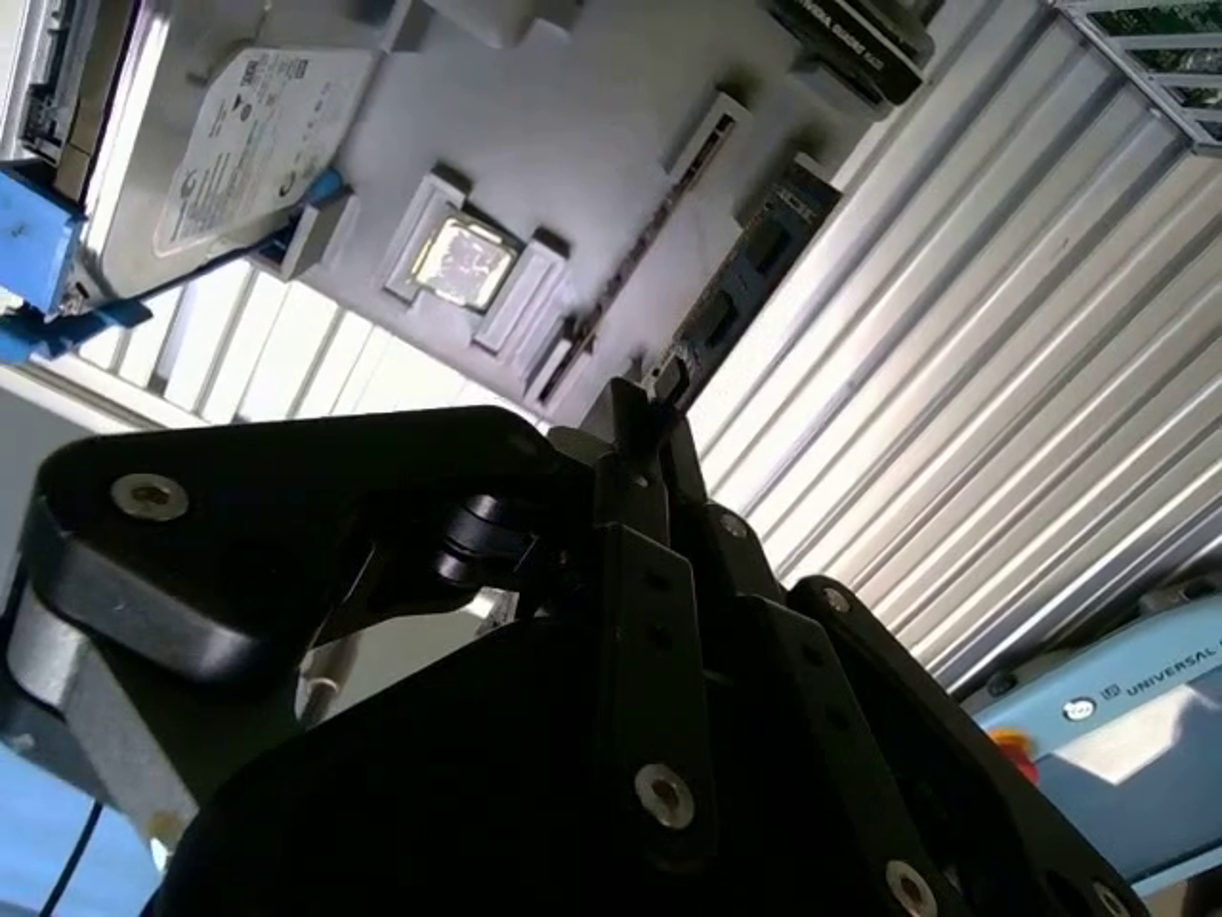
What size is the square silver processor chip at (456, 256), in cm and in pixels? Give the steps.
Actual span ≈ 3.3 cm
Endpoints: (429, 240), (501, 284)
Apparent span = √((501 − 429)² + (284 − 240)²) = 84 px
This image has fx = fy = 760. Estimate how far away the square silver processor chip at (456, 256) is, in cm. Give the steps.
Distance = focal length × actual span ÷ apparent span = 760 × 3.3 ÷ 84 = 29.9 cm
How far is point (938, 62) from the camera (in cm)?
28.4
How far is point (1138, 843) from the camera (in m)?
0.47
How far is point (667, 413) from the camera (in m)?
0.14
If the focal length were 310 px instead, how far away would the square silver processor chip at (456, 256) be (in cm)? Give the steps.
Distance = focal length × actual span ÷ apparent span = 310 × 3.3 ÷ 84 = 12.2 cm
